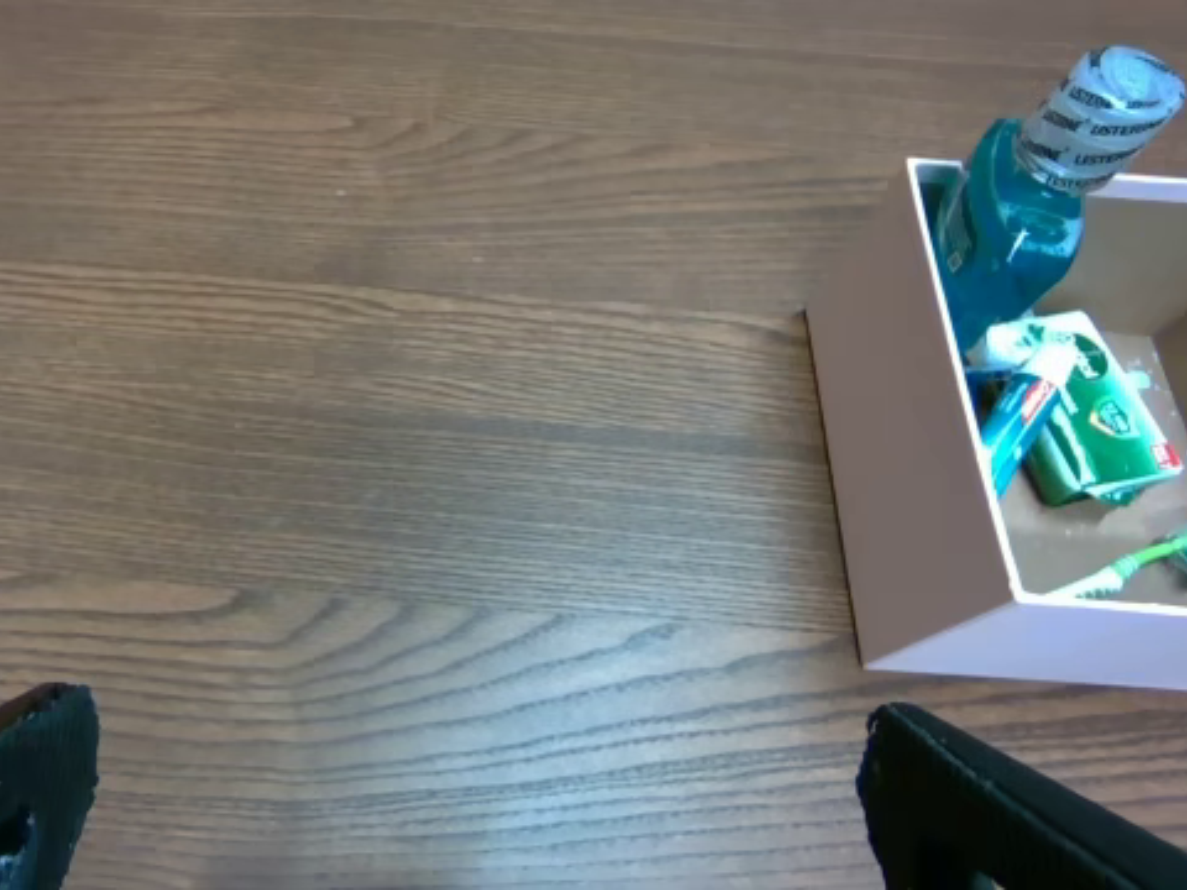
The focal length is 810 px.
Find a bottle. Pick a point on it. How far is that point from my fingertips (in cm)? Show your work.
Where the fingertips would meet: pixel (467, 731), depth ~ 9.5 cm
Bottle: pixel (1007, 223), depth ~ 27.1 cm
Ahead = object depth - fingertip depth = 27.1 - 9.5 = 17.6 cm
Right of the fingertips ~ 18.2 cm
Down from the fingertips ~ -11.0 cm
Total distance = sqrt(ahead**2 + right**2 + down**2) = sqrt(17.6**2 + 18.2**2 + (-11.0)**2) = 27.6 cm
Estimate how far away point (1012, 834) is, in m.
0.070
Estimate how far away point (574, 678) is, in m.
0.325
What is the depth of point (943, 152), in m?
0.471
